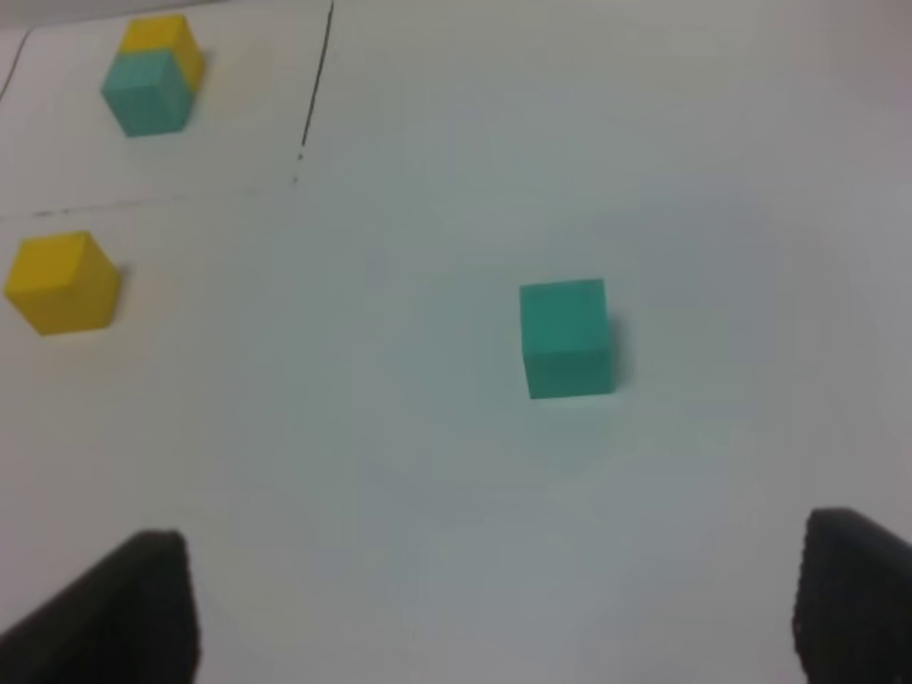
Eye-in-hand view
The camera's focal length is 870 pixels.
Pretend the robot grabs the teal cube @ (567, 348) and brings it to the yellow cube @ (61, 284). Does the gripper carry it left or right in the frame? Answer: left
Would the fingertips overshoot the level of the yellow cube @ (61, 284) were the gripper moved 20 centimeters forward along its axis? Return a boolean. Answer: false
